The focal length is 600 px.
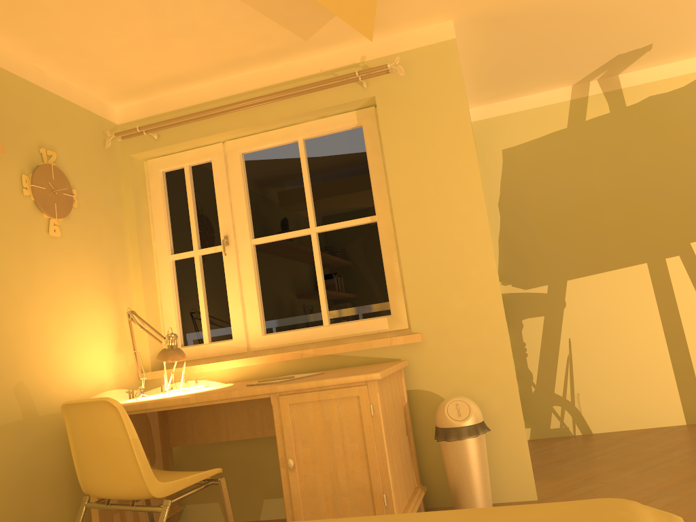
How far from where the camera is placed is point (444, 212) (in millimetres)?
3029

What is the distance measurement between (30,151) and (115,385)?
123cm

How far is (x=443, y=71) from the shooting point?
122 inches

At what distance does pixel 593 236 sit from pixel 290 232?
216 cm

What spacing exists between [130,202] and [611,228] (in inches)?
124

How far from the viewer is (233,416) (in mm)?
3145

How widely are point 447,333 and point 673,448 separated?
5.10 feet

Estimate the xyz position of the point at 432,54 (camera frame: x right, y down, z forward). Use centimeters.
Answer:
(44, -107, 312)

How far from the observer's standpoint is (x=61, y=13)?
2572 mm

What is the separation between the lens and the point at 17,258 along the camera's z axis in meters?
2.64

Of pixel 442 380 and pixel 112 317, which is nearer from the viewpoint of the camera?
pixel 442 380

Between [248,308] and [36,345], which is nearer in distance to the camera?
[36,345]

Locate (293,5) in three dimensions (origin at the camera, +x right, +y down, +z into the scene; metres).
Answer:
(-0.25, -1.17, 2.76)

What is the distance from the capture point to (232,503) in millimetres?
3181

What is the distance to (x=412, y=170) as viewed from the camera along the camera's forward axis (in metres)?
3.09

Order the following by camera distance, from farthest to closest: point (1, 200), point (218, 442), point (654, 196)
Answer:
1. point (654, 196)
2. point (218, 442)
3. point (1, 200)

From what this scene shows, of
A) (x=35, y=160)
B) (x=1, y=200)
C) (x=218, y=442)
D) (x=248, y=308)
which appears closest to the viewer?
(x=1, y=200)

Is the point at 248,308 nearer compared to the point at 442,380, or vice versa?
the point at 442,380

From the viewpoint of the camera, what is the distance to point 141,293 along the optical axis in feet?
11.2

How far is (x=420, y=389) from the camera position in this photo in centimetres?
298

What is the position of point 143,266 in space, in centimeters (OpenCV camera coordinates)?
(-118, 3, 347)

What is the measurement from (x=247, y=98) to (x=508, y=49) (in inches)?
61.2

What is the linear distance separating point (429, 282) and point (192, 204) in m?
1.49
